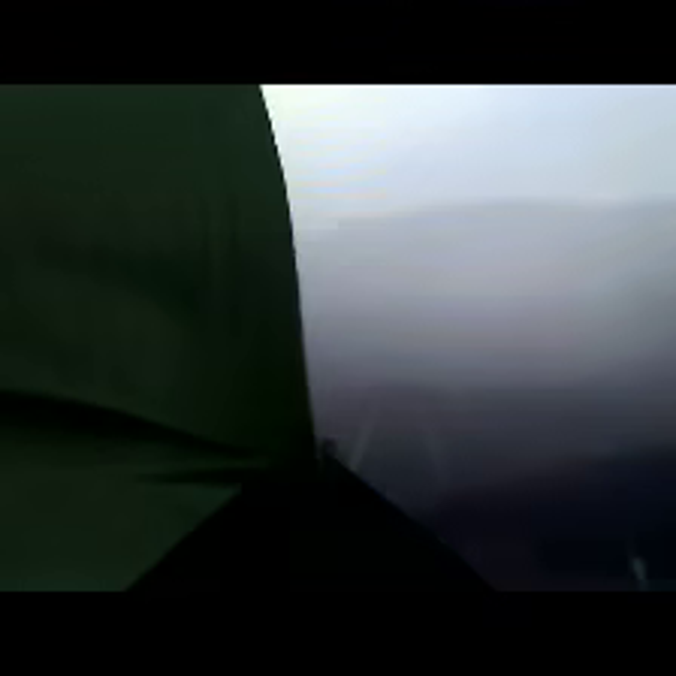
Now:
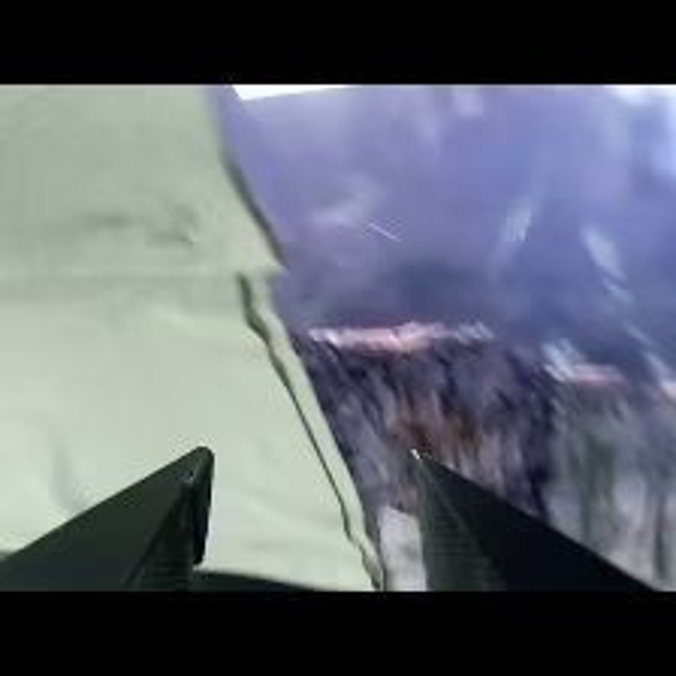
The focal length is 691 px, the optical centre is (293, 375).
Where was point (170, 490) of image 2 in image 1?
on the gripper
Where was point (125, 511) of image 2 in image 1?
on the gripper
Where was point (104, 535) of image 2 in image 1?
on the gripper
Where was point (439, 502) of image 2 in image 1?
on the gripper
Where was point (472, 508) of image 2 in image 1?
on the gripper
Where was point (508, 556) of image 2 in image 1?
on the gripper
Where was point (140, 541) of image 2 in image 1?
on the gripper
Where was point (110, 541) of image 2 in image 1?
on the gripper
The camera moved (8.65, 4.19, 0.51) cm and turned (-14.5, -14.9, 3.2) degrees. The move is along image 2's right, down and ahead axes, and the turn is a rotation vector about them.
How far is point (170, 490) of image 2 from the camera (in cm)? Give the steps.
Match in image 1: it moves with the camera, so can't triangulate
Estimated depth ≈ 16.8 cm
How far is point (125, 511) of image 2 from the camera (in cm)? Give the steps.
Match in image 1: it moves with the camera, so can't triangulate
Estimated depth ≈ 15.2 cm
